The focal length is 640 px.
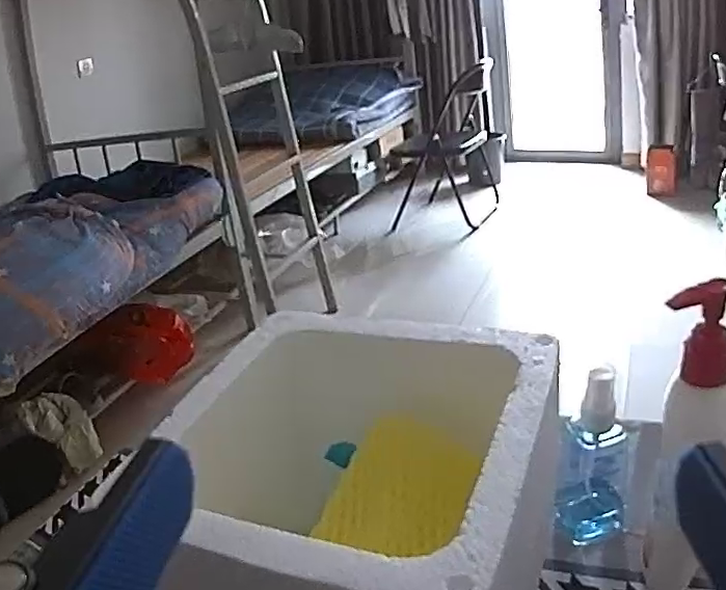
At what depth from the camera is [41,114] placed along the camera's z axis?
92.26 inches

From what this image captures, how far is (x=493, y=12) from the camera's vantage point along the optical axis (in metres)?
3.473

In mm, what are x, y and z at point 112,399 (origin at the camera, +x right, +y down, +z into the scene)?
(-761, 317, 1810)

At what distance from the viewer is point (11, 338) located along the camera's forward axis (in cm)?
119.7

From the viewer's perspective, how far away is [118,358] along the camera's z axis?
189.7 cm

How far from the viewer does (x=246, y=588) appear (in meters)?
0.221

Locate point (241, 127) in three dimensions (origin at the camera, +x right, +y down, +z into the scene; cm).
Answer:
(-63.0, -84.5, 313.7)

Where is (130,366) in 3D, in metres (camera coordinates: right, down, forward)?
(-0.731, 0.224, 1.897)

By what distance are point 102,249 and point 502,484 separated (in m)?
1.371

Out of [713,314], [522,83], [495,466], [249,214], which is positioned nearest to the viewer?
[495,466]

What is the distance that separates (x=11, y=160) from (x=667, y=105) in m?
3.267

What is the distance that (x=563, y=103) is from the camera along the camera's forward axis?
3607 mm

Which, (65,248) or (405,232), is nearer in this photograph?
(65,248)

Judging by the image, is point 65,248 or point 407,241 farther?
point 407,241

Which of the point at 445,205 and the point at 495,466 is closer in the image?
the point at 495,466

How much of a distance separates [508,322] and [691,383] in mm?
1894

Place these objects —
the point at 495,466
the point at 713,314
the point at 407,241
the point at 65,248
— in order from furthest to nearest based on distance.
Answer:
the point at 407,241
the point at 65,248
the point at 713,314
the point at 495,466

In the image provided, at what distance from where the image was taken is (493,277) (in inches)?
97.47

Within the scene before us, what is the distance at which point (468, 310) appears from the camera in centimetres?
226.6

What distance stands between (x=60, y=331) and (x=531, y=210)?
2401 mm

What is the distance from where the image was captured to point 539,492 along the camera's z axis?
0.928 ft

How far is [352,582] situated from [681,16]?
3609mm

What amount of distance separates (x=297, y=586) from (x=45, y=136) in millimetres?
2645
